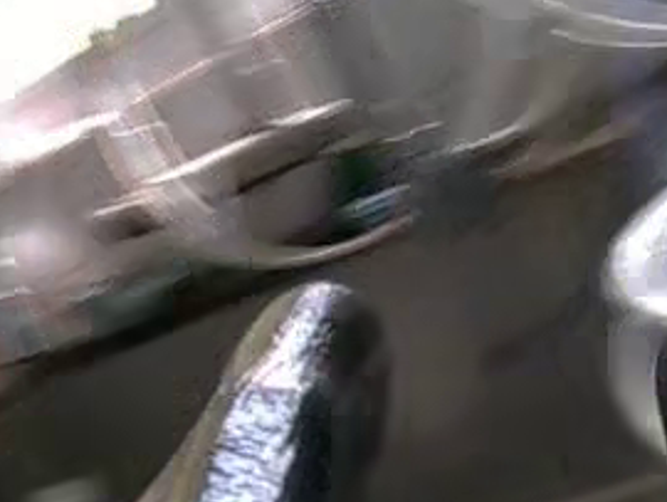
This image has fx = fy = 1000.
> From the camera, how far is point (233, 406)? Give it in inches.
Roughly 2.9 in
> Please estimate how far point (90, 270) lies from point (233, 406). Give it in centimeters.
Roughly 67.5 cm
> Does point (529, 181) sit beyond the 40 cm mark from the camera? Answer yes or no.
Yes
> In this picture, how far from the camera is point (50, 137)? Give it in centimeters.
Roughly 70.4 cm
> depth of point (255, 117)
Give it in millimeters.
Roughly 627 mm
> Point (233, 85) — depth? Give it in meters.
Roughly 0.629 m
